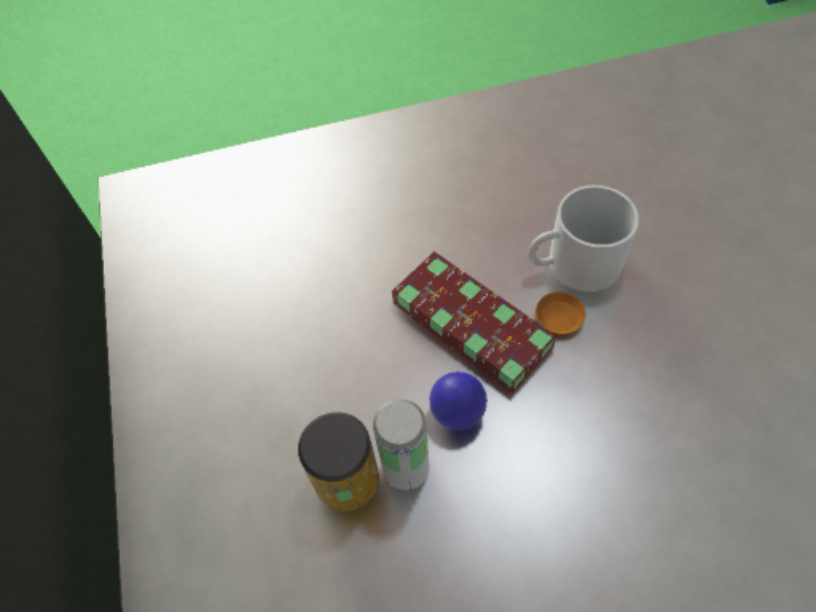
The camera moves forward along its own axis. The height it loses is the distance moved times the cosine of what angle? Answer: approximately 32 degrees
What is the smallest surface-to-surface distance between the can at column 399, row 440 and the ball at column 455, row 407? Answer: approximately 3.1cm
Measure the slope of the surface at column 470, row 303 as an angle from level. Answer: approximately 0 degrees
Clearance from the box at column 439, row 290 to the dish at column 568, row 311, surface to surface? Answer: approximately 1.0cm
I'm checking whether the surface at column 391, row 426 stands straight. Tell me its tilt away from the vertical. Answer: approximately 90 degrees
